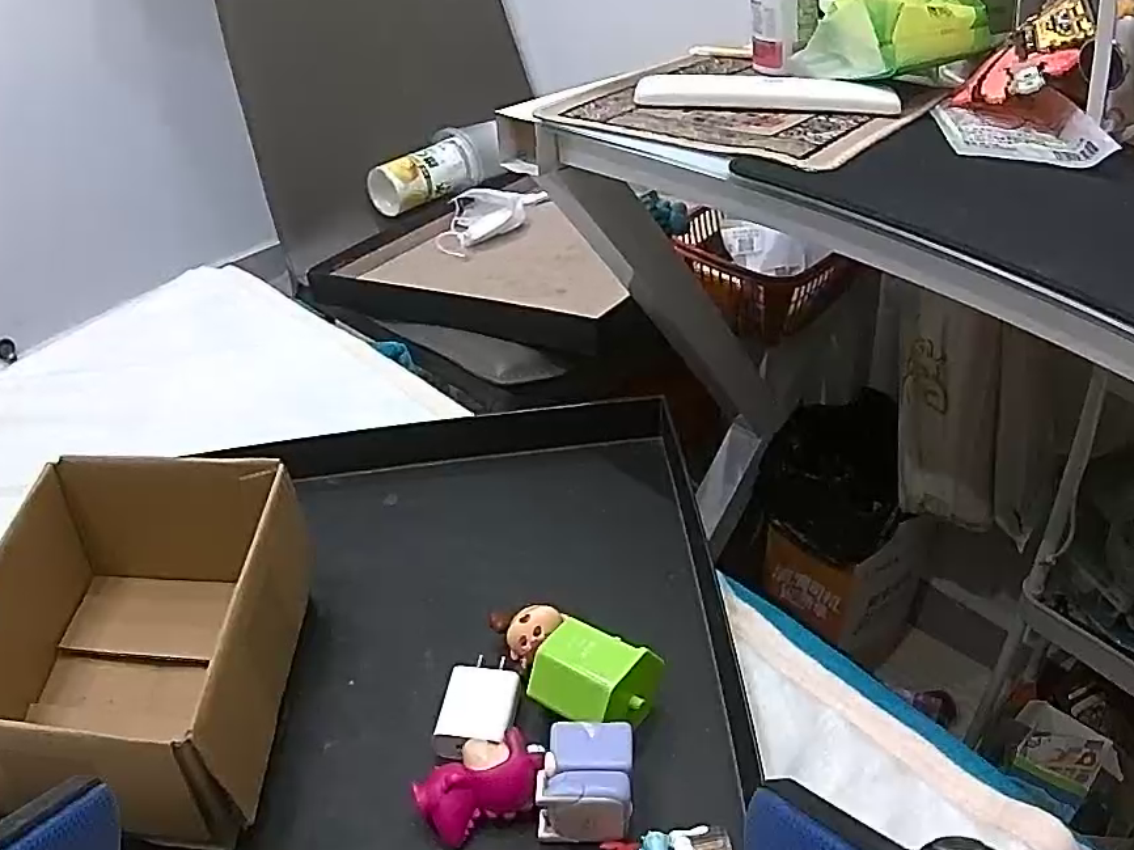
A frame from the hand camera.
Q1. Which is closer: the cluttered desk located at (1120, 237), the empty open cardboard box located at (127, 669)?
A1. cluttered desk

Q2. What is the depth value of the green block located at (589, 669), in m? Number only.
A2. 0.473

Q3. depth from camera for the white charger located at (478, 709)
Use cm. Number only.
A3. 50.0

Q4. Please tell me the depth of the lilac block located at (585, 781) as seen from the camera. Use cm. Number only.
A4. 43.4

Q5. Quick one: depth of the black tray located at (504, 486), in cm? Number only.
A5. 65.1

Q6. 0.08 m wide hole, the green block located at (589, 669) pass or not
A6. Yes

